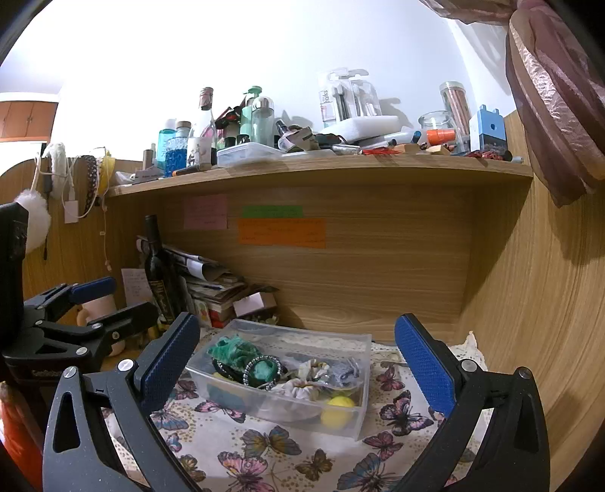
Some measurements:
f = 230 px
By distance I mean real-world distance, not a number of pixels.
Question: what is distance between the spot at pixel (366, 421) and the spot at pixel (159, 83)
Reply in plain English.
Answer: Roughly 1063 mm.

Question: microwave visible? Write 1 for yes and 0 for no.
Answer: 0

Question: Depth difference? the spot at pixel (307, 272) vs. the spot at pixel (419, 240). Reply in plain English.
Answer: 88 mm more distance.

